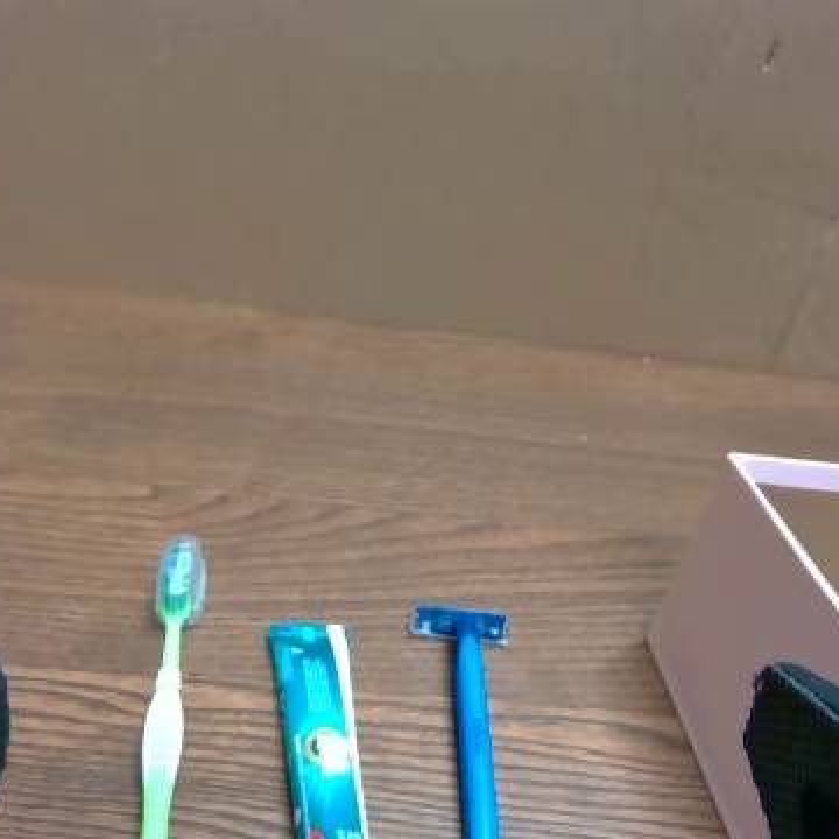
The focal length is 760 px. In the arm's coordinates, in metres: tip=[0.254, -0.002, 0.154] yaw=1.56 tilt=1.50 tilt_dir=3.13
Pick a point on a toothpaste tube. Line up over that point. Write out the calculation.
Toothpaste tube: at (313, 653)
Spot straight below the gripper: below the picture
Gap right in the picture ≈ -0.006 m
Gap up in the picture ≈ 0.149 m
Picture right, in the arm's axes = (cos(yaw), sin(yaw)) = (cos(1.56), sin(1.56)) = (0.011, 1.000)
Picture up, in the arm's axes = (-sin(yaw), cos(yaw)) = (-1.000, 0.011)
Move = gap right · picture right + gap up · picture up = -0.006 · (0.011, 1.000) + 0.149 · (-1.000, 0.011) = (-0.149, -0.004) m
Target = tip + move = (0.254, -0.002) + (-0.149, -0.004) = (0.105, -0.006) m
Distance to move = √((-0.149)² + (-0.004)²) = 0.149 m
Lined up before moving (within 0.02 m)? 0.149 ≥ 0.02, so no
